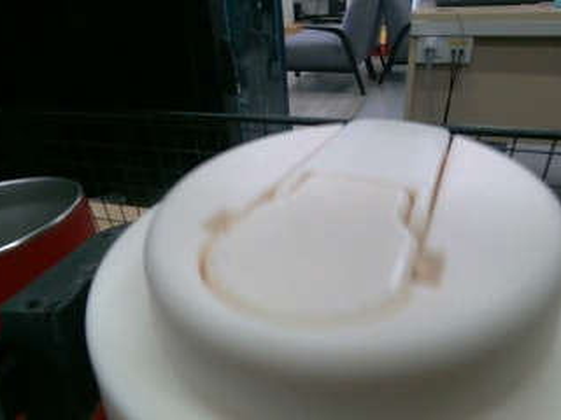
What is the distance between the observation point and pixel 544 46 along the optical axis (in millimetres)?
1104

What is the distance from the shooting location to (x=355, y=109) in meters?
2.68

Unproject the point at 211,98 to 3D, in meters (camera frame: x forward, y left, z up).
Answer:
(1.273, 0.226, 0.368)

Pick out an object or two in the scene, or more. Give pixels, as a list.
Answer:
- white-lidded cup [353,263]

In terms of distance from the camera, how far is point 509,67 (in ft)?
3.81

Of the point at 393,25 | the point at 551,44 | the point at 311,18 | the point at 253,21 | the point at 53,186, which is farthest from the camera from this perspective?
the point at 311,18

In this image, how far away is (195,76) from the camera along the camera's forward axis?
1.19 m

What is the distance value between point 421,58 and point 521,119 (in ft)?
1.29

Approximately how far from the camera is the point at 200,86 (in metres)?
1.22

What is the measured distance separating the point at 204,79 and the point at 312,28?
2.09 meters

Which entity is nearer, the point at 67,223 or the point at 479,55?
the point at 67,223

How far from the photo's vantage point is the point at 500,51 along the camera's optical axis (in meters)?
1.15

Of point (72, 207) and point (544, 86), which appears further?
point (544, 86)

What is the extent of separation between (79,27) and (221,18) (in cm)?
42.8

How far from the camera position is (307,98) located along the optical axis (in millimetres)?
3013

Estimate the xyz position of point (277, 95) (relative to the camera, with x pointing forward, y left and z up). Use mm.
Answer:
(1777, 10, 535)

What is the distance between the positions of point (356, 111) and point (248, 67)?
1331 millimetres

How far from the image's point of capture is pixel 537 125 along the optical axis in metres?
1.22
